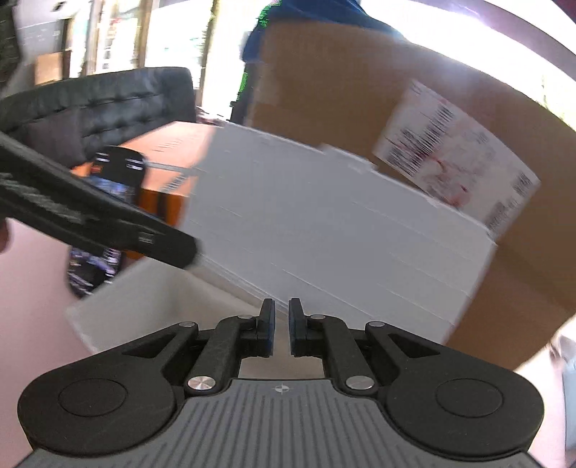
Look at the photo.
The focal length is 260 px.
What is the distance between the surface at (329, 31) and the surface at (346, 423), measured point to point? Measured in 3D, the distance from the surface at (329, 31) to the surface at (346, 423) is 26.1 centimeters.
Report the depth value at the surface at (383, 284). The distance from the camera to the surface at (383, 284) comes out to 15.3 centimeters.
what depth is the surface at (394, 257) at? Seen from the camera, the surface at (394, 257) lies at a depth of 15.0 centimeters.
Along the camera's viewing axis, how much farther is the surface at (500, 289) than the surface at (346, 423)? The difference in camera distance, the surface at (500, 289) minus the surface at (346, 423), is 13.8 centimeters.
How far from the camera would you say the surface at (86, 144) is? The surface at (86, 144) sits 118.9 centimeters from the camera.
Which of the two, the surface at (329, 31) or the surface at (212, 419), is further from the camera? For the surface at (329, 31) versus the surface at (212, 419), the deeper object is the surface at (329, 31).
